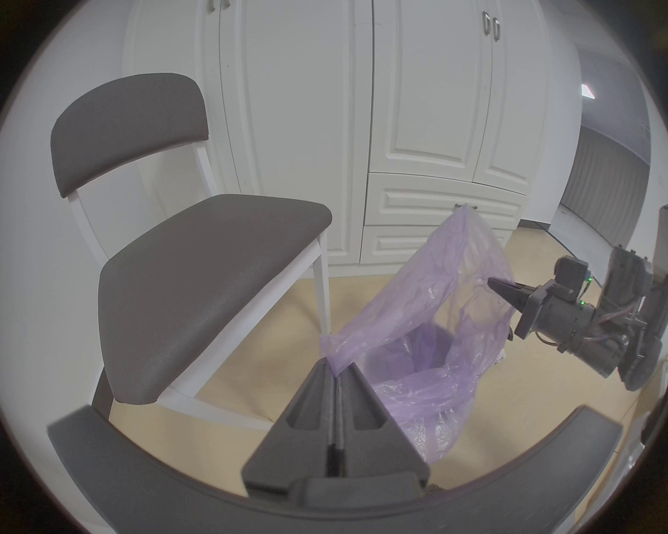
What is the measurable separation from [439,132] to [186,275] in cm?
68.6

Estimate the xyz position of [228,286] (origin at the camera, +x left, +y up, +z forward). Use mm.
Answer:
(104, -18, 163)

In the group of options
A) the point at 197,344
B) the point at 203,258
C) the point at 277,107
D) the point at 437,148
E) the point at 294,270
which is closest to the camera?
the point at 197,344

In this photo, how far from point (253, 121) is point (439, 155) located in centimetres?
55.9

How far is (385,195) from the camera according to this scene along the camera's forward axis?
1.797 ft

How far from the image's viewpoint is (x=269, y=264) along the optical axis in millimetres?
200

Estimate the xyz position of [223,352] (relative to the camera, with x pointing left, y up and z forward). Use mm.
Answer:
(127, -98, 176)

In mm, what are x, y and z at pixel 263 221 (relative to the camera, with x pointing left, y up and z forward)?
(107, 72, 264)

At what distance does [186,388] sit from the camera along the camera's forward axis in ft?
0.450

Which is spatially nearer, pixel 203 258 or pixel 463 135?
pixel 203 258

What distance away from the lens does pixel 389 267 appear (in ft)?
2.558

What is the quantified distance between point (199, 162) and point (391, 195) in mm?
578

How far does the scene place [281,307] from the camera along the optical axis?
67.7 centimetres

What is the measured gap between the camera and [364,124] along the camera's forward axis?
1.337ft

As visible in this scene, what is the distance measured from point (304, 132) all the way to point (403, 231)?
47.3cm

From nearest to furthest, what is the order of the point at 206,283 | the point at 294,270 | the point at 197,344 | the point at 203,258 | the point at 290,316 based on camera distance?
the point at 197,344 → the point at 206,283 → the point at 203,258 → the point at 294,270 → the point at 290,316

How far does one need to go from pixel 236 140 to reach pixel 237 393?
73.1cm

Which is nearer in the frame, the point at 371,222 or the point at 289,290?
the point at 371,222

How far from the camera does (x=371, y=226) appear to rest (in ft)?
2.062

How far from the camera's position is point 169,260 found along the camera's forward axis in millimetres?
194

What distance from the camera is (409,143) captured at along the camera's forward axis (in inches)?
17.46

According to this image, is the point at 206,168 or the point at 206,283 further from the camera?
the point at 206,168

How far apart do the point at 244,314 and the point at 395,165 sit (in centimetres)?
55.1
